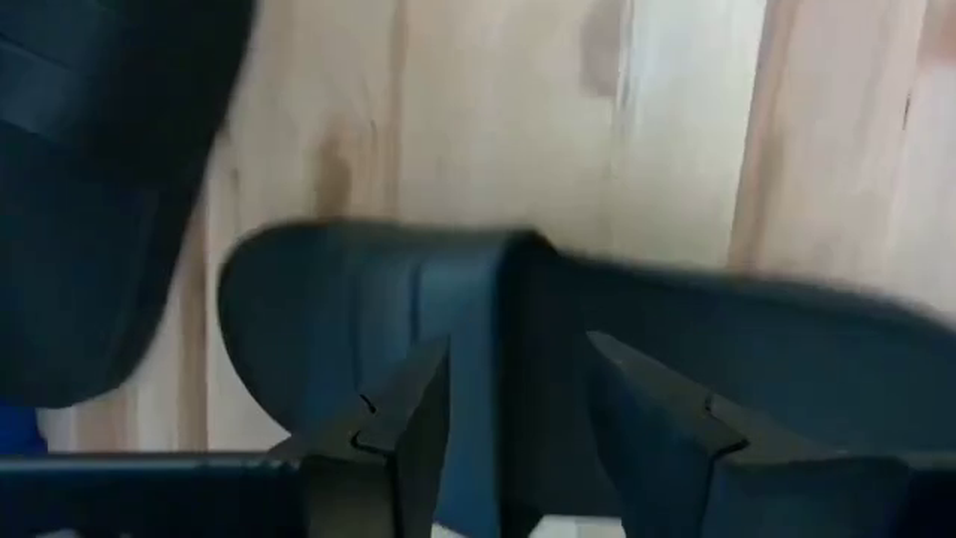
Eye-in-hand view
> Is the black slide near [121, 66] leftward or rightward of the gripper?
left
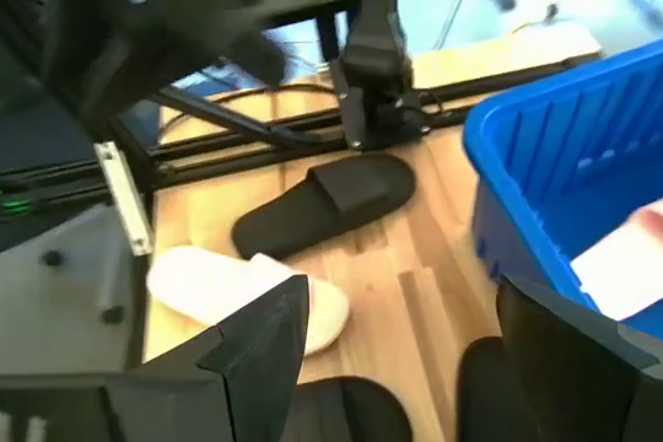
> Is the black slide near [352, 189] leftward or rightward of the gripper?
left
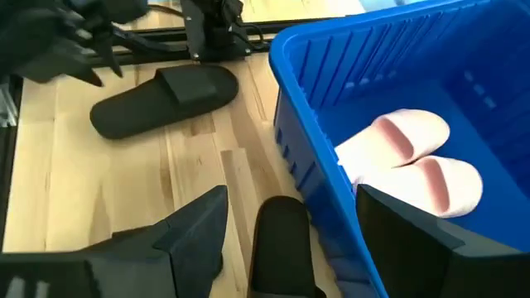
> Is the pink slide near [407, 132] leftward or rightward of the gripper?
right
